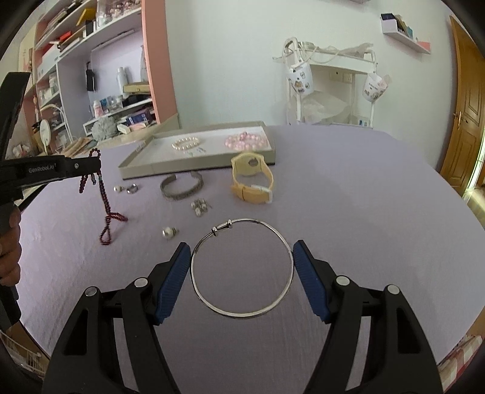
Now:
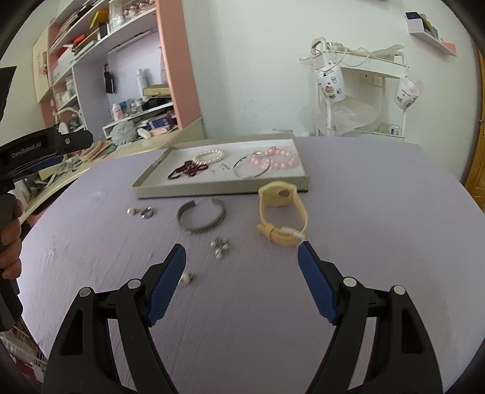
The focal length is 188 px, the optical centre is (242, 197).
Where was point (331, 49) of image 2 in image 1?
[301, 48]
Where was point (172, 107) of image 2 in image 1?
[151, 103]
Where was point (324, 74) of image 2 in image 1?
[294, 70]
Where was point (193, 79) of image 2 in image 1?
[171, 77]
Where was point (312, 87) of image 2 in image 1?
[284, 84]
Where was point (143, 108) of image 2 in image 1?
[123, 104]
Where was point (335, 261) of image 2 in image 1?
[301, 213]
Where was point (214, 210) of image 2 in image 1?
[193, 180]
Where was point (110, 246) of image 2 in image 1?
[98, 219]
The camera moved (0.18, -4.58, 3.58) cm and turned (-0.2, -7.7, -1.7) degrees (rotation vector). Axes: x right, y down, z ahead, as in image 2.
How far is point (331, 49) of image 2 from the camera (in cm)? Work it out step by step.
Same point in image 1: (301, 48)
Lens distortion: too large to triangulate
Depth ≈ 42.3 cm
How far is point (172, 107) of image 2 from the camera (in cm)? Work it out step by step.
Same point in image 1: (151, 103)
Lens distortion: too large to triangulate
Depth ≈ 78.7 cm
